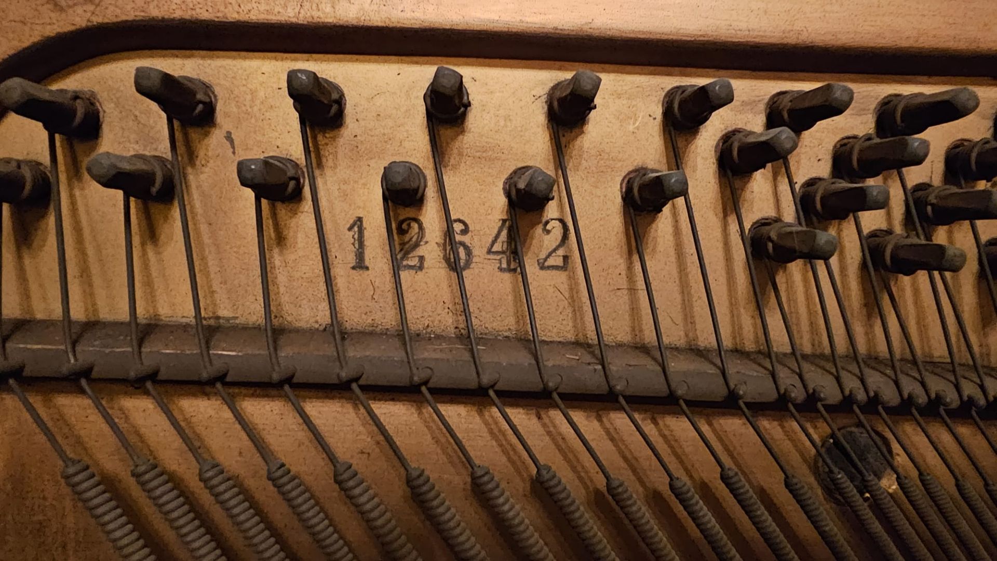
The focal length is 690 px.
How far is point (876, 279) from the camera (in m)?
0.15
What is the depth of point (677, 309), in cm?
14.9
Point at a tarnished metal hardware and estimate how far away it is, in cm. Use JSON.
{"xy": [922, 111], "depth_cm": 14.0}
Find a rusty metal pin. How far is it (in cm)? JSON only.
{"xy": [911, 253], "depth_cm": 14.0}
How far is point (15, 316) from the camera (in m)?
0.14
